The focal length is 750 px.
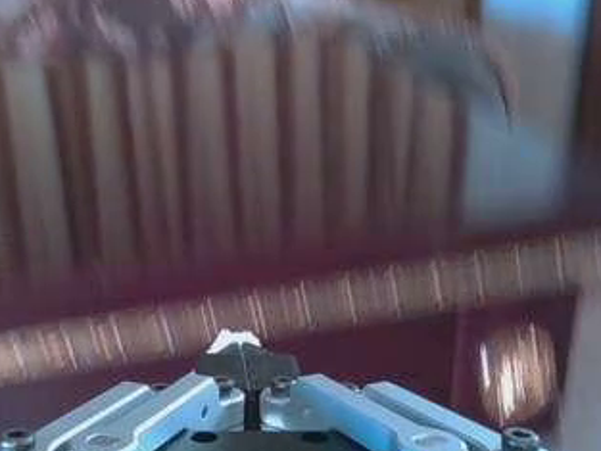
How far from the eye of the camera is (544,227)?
37.5 centimetres

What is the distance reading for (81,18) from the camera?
151.8 cm

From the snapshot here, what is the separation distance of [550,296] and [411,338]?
0.075m

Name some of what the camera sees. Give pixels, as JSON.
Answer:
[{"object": "small white scrap", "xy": [235, 340]}]

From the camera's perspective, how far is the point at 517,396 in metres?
0.405

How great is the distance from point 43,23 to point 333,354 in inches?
53.56

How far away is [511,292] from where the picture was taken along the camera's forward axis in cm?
38.1

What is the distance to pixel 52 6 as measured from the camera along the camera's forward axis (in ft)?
4.936

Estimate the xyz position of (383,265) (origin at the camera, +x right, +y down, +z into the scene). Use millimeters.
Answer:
(37, 18, 353)

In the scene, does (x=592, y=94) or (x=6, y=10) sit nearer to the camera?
(x=6, y=10)

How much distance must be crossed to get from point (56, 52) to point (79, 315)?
1331mm

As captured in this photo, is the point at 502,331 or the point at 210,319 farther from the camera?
the point at 502,331

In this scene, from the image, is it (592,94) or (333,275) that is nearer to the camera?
(333,275)

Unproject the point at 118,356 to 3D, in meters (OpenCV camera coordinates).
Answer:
(-0.080, 0.057, 0.324)

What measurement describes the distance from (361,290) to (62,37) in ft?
4.411

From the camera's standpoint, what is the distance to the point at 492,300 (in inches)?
14.90

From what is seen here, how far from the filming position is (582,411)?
1499 millimetres

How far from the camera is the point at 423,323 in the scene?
369 mm
